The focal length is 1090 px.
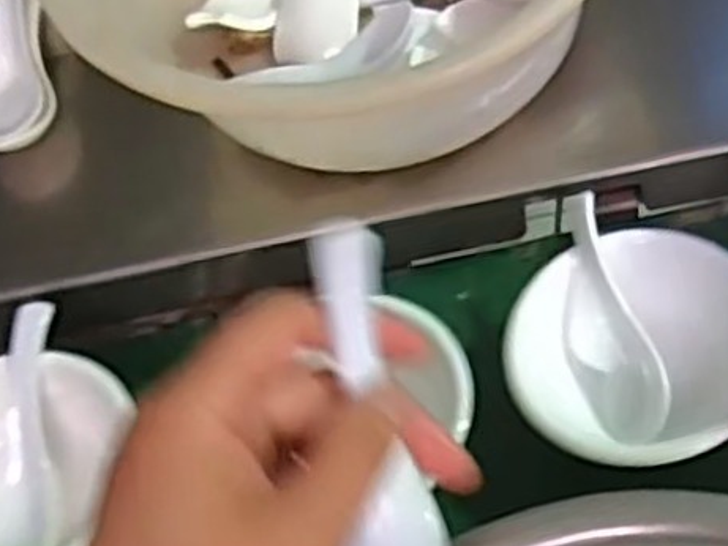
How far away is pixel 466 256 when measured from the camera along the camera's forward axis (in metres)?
0.551

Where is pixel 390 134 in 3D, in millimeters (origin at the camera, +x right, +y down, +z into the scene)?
(14, -62, 501)

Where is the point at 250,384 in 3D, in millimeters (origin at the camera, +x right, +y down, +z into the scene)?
(-26, 28, 282)

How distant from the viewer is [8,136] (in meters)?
0.593

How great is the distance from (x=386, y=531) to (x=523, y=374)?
6.76 inches

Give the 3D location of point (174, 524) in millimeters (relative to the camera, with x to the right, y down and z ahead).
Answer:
(-40, 56, 256)

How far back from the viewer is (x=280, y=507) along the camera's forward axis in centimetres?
26.2

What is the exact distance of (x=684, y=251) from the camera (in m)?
0.462

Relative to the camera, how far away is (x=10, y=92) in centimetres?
60.2

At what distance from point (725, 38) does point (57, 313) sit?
1.307ft

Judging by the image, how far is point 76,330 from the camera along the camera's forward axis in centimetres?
52.9

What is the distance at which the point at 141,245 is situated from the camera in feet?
1.874

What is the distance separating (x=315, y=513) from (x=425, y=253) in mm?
303

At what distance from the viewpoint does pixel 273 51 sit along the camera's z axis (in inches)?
23.35

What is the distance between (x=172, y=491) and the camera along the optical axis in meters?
0.261
